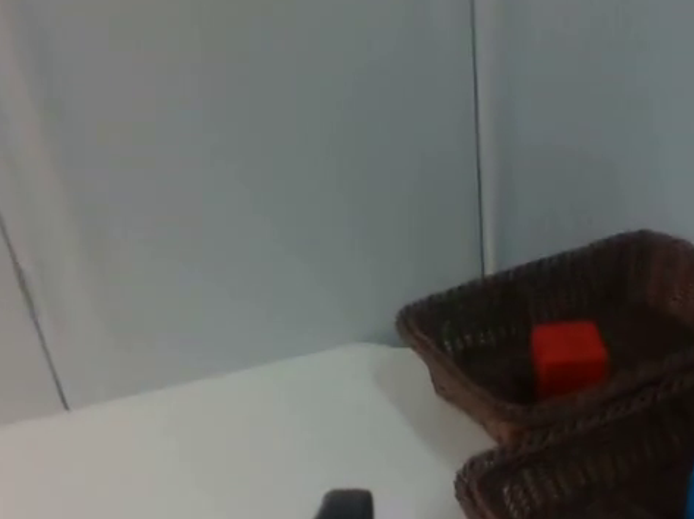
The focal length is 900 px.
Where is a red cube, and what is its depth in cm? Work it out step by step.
Pixel: (568, 351)
Edges: (534, 362), (607, 351)
Span in pixels = √((607 - 534)² + (362 - 351)²) = 74 px
Real span ≈ 5.6 cm
Distance = focal length × real span / span in pixels = 900 × 5.6 / 74 = 68.1 cm
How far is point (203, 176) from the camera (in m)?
0.728
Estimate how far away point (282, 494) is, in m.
0.684
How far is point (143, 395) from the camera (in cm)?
80.9
